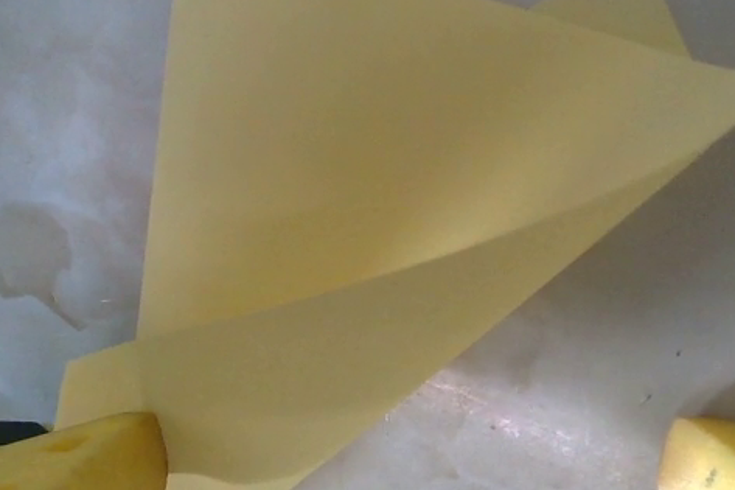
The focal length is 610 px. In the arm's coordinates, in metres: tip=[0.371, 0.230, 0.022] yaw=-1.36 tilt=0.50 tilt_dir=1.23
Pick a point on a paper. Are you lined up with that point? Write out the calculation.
Paper: pixel (393, 151)
Spot straight below the gripper: (458, 406)
Offset right in the image: about -0.010 m
Offset up in the image: about 0.043 m
Image right, in the arm's axes = (cos(yaw), sin(yaw)) = (cos(-1.36), sin(-1.36)) = (0.209, -0.978)
Image up, in the arm's axes = (-sin(yaw), cos(yaw)) = (0.978, 0.209)
Move = offset right * image right + offset up * image up = -0.010 * (0.209, -0.978) + 0.043 * (0.978, 0.209) = (0.040, 0.019) m
Goal = tip + move = (0.371, 0.230) + (0.040, 0.019) = (0.411, 0.249) m
Distance to move = sqrt(0.040^2 + 0.019^2) = 0.044 m
Lined up (within 0.02 m)? 0.044 >= 0.02, so no
